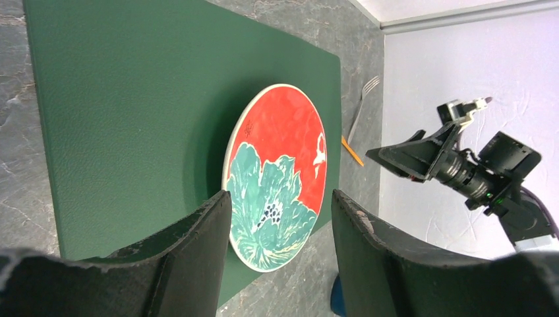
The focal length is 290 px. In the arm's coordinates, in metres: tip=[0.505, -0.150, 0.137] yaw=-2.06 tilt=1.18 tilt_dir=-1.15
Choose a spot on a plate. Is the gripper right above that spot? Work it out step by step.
Plate: pixel (274, 164)
Spot straight below the gripper: (147, 179)
Offset right in the picture ≈ 0.156 m
Offset up in the picture ≈ 0.001 m
Picture right, in the arm's axes = (cos(yaw), sin(yaw)) = (cos(-2.06), sin(-2.06)) = (-0.470, -0.883)
Picture up, in the arm's axes = (-sin(yaw), cos(yaw)) = (0.883, -0.470)
Move = offset right · picture right + offset up · picture up = 0.156 · (-0.470, -0.883) + 0.001 · (0.883, -0.470) = (-0.072, -0.138) m
New position = tip + move = (0.505, -0.150) + (-0.072, -0.138) = (0.433, -0.288) m
Length of the move = √((-0.072)² + (-0.138)²) = 0.156 m
Lined up (within 0.02 m)? 0.156 ≥ 0.02, so no
